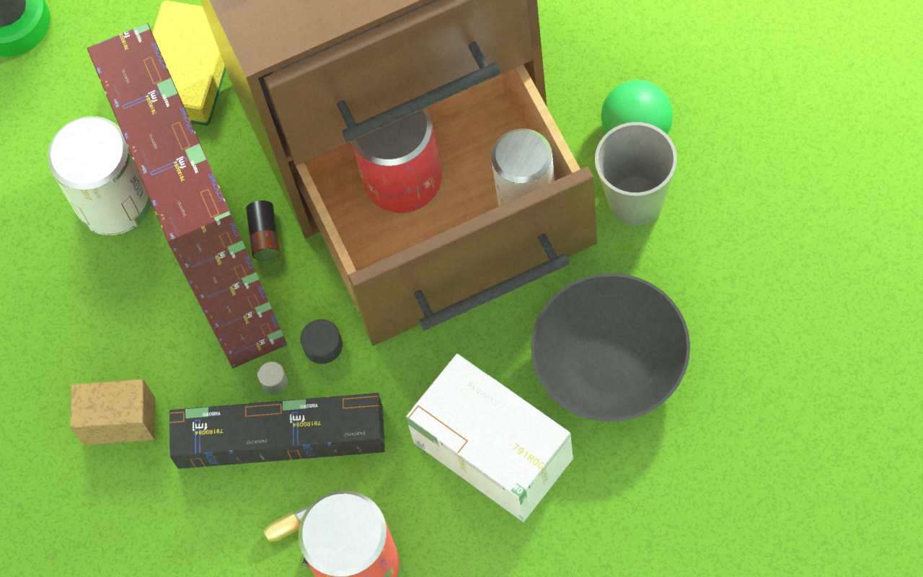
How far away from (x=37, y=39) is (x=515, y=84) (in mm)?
492

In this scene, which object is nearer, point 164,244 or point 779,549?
point 779,549

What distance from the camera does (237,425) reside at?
6.211 ft

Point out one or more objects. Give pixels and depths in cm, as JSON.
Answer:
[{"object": "can", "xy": [400, 164], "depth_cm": 189.0}]

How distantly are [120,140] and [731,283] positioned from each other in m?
0.571

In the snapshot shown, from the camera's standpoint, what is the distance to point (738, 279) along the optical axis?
1.949 m

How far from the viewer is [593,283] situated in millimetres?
1918

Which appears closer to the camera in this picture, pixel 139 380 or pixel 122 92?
pixel 122 92

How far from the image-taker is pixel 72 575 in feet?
6.208

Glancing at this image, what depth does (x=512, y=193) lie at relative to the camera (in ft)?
6.137

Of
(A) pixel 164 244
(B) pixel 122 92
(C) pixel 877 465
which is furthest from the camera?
(A) pixel 164 244

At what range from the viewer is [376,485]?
1901 millimetres

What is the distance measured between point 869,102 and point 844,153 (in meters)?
0.058

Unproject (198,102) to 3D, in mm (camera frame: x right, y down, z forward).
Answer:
(-249, -176, 2022)

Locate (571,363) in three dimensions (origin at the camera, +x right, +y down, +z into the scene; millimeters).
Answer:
(99, 67, 1926)

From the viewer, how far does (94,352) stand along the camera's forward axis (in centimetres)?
197.3

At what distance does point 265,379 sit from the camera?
1.923 m

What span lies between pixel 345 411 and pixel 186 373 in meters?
0.167
